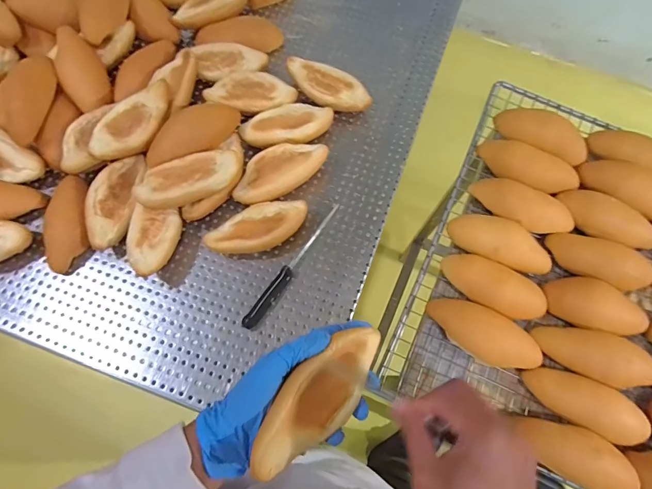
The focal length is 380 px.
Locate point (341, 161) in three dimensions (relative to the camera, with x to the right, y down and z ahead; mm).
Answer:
(24, -131, 597)

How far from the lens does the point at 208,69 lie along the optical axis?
60.5 cm

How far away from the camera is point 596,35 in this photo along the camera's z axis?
5.337ft

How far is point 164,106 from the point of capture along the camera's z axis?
1.782 ft

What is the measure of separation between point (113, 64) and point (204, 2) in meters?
0.183

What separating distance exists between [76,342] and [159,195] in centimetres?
23.1

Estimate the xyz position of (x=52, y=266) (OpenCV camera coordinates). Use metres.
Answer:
(-0.378, 0.031, 0.520)

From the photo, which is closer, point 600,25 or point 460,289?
point 460,289

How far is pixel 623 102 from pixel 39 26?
2.208 meters

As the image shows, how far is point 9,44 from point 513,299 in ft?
2.803

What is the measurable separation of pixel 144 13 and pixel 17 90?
242mm

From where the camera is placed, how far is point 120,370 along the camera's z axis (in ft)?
1.629

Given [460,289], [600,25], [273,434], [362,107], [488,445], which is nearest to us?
[488,445]

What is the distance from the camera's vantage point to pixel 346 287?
531mm

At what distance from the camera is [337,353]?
13.29 inches

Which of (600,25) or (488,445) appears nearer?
(488,445)

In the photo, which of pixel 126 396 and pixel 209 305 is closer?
pixel 209 305

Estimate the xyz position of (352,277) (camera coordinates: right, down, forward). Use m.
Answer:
(0.038, 0.047, 0.536)

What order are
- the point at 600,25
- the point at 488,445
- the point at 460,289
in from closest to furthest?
the point at 488,445
the point at 460,289
the point at 600,25

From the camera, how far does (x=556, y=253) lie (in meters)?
0.546

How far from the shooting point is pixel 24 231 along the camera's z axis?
51.8cm

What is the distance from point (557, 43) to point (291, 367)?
2.060 m

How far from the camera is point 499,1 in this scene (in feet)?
5.450
